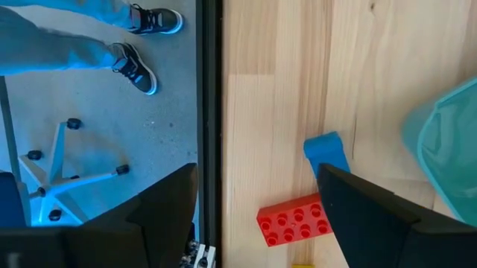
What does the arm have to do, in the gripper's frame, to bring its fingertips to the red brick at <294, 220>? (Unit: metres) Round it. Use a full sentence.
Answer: Measured from the fingertips in the gripper frame, the red brick at <294, 220> lies 0.04 meters to the right, 0.10 meters down and 0.08 meters forward.
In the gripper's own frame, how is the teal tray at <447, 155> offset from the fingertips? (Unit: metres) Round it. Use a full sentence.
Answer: In the end effector's frame, the offset from the fingertips to the teal tray at <447, 155> is 0.16 meters to the right, 0.03 meters down and 0.08 meters forward.
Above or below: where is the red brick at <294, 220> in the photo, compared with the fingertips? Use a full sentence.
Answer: In the photo, the red brick at <294, 220> is below the fingertips.
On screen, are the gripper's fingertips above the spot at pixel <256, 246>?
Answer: Yes.
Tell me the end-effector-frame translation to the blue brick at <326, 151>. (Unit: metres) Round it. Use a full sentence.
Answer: The fingertips will meet the blue brick at <326, 151> after a gripper-frame move of 0.06 meters to the right, 0.03 meters down and 0.09 meters forward.
